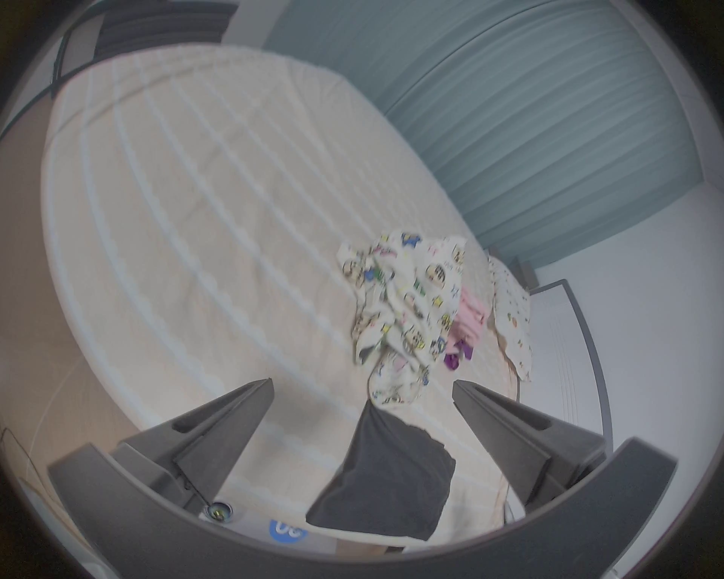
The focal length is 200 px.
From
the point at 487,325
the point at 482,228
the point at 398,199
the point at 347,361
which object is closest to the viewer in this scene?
the point at 347,361

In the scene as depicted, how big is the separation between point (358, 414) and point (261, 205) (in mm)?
352

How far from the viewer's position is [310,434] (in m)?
0.21

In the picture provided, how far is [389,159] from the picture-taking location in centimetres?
66.5

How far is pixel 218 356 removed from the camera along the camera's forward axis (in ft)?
0.59

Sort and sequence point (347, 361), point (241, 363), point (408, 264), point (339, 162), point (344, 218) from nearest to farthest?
point (241, 363)
point (347, 361)
point (408, 264)
point (344, 218)
point (339, 162)

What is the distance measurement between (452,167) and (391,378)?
150.5cm

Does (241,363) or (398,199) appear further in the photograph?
(398,199)

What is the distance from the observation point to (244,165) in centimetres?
26.9

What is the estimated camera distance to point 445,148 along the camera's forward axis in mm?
1138

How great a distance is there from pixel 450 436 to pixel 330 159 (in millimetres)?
723

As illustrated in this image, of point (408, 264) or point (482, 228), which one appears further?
point (482, 228)

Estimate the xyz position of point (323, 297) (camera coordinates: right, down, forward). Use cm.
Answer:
(-5.6, 1.2, 29.5)

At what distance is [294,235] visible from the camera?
11.67 inches

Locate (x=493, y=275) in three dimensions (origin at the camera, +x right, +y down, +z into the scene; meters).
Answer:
(0.777, -0.082, 1.009)

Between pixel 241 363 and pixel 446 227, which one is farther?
pixel 446 227

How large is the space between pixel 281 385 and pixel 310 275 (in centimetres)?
16.1

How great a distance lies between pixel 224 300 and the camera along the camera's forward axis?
0.670ft

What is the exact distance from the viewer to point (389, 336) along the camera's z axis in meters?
0.29

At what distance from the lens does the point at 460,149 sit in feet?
3.59

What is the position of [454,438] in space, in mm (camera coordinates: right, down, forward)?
(229, 363, 378)

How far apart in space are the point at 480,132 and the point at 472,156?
0.595 ft

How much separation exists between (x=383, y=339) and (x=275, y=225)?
0.787 feet
